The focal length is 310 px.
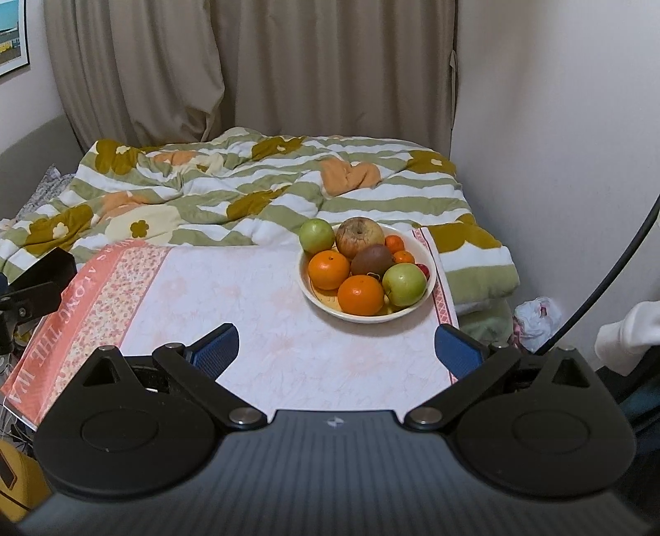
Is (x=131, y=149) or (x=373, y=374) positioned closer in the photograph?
(x=373, y=374)

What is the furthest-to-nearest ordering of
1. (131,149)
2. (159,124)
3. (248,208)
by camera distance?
(159,124)
(131,149)
(248,208)

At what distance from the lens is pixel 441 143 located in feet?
4.624

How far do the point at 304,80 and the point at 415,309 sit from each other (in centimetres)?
134.4

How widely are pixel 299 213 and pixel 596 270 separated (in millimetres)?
811

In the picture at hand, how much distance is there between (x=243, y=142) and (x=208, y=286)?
103.0 cm

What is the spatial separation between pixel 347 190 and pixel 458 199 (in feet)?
1.213

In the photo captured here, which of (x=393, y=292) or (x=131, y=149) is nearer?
(x=393, y=292)

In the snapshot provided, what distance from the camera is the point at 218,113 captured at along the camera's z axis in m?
1.360

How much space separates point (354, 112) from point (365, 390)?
1.419 m

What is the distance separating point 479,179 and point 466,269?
68.6 cm

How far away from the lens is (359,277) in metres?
0.394

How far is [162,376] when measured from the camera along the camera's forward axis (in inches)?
3.04

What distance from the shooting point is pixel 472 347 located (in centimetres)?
10.1

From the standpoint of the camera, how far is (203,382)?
7.0 centimetres

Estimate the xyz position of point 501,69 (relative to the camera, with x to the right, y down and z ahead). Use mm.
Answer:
(584, -651, 809)

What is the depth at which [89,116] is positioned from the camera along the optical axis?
1.201 m

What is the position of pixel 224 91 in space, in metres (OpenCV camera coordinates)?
(-0.509, -0.762, 1.215)

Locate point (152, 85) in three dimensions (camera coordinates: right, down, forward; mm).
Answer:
(-896, -840, 1154)

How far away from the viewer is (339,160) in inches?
42.95

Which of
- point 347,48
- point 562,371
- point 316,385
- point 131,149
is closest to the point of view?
point 562,371

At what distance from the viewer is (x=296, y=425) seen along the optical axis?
0.055m
